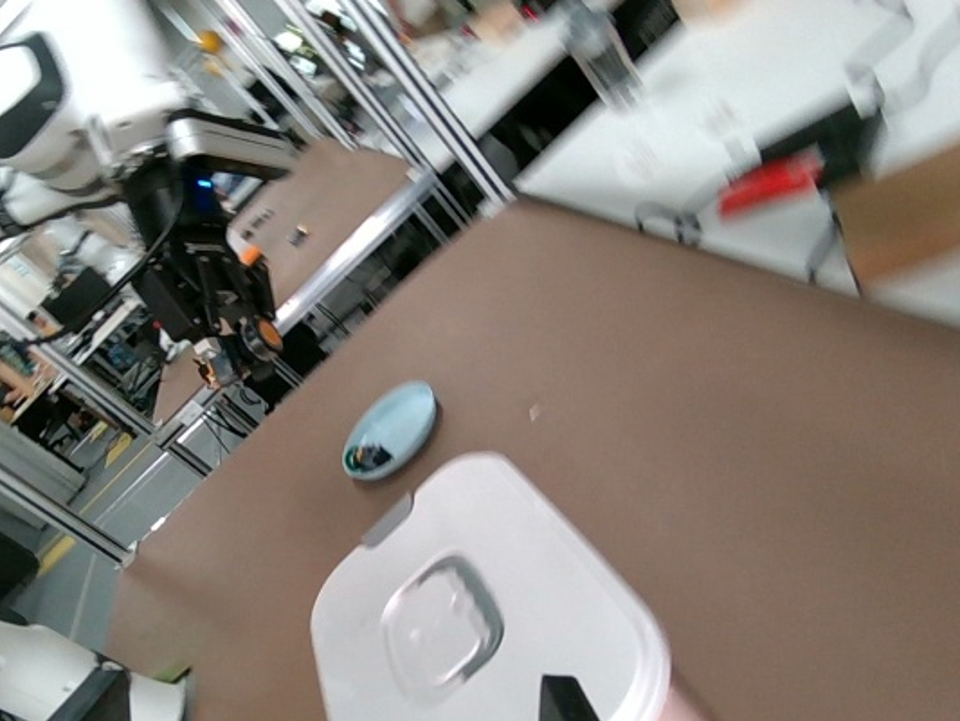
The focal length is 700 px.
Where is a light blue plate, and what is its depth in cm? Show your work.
Pixel: (397, 424)
Edge pixels: (353, 476), (430, 388)
Apparent size = √((430 - 353)² + (476 - 388)²) = 117 px
Actual size ≈ 18.3 cm
Distance from the camera = focal length × actual size / apparent size = 700 × 18.3 / 117 = 109.5 cm
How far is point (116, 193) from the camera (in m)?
0.578
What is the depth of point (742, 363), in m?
0.703
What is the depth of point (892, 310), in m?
0.621
